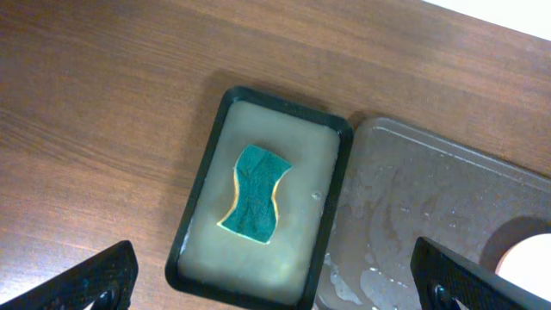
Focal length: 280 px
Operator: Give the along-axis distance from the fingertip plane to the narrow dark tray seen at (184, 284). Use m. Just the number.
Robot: 0.173
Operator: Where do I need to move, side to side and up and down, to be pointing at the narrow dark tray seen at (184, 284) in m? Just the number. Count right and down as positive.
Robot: [-0.116, +0.229]
